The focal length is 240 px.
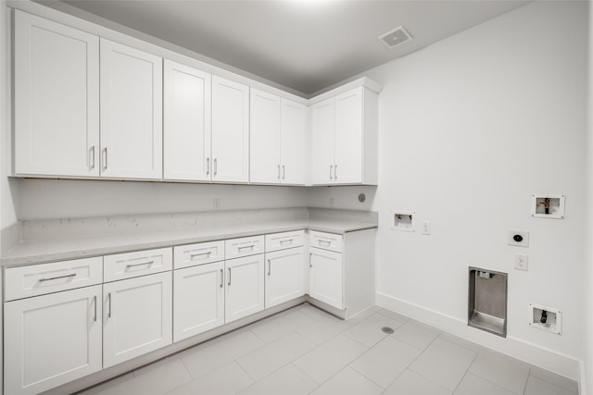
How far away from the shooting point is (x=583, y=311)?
167cm

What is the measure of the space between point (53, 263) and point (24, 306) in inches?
9.8

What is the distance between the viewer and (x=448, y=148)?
230 cm

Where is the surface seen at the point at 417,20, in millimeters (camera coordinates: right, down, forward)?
(1040, -1522, 2096)

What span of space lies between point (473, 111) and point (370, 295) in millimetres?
2110

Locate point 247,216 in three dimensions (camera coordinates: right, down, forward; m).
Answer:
(-0.60, 0.23, 3.02)

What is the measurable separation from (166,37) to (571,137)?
3.45 meters

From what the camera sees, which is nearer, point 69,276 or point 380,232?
point 69,276

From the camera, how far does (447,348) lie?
203 cm

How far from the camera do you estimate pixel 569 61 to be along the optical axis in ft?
5.62

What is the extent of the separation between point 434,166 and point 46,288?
10.2 feet

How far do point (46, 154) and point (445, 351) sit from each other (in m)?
3.26

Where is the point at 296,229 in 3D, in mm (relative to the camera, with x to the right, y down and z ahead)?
(5, 360, 2703)

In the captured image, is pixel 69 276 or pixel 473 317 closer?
pixel 69 276

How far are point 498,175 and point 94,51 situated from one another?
3.23 m

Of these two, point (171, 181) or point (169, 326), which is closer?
point (169, 326)

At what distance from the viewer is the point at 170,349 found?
1.91 meters

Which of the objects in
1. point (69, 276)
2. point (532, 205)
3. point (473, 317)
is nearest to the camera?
point (69, 276)

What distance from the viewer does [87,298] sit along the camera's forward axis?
5.07 feet

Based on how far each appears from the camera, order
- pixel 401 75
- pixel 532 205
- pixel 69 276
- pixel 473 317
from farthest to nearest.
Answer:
pixel 401 75
pixel 473 317
pixel 532 205
pixel 69 276

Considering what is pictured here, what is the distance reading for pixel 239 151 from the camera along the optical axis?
2535 millimetres

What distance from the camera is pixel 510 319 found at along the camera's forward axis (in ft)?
6.40

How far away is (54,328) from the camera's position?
144 centimetres
